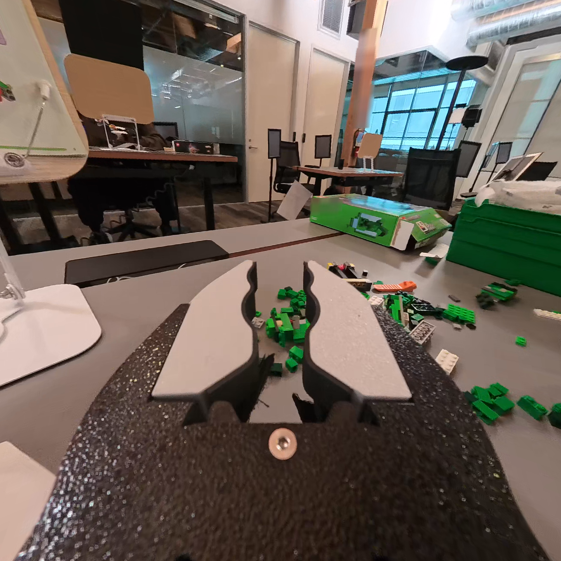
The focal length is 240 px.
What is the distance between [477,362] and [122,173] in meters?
1.682

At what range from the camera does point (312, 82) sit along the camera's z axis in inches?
160.94

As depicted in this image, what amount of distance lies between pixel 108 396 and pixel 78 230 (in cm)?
329.2

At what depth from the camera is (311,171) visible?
2580mm

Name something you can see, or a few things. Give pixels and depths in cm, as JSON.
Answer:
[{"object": "green lego box", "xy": [376, 220], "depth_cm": 57.6}, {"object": "black mat", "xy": [142, 261], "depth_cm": 42.0}, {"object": "green crate", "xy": [510, 242], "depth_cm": 43.2}]

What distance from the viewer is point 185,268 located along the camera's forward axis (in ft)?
1.331

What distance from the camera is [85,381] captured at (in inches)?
8.12

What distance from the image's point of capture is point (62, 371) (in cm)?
21.3

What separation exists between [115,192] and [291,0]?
4.089 m

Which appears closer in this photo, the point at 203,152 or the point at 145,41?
the point at 203,152

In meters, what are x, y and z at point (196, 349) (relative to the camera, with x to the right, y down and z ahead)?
(-0.027, 0.022, 0.075)

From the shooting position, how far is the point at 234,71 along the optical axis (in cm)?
336.0

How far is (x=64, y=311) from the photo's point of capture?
0.923 ft

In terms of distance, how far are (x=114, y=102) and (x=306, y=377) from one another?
1670 millimetres

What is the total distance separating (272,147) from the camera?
2827mm

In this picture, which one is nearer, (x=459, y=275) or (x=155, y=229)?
(x=459, y=275)

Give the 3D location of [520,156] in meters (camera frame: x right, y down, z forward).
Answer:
(1.798, -0.926, 1.760)

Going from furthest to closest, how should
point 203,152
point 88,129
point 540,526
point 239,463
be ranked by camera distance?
point 203,152 > point 88,129 > point 540,526 > point 239,463
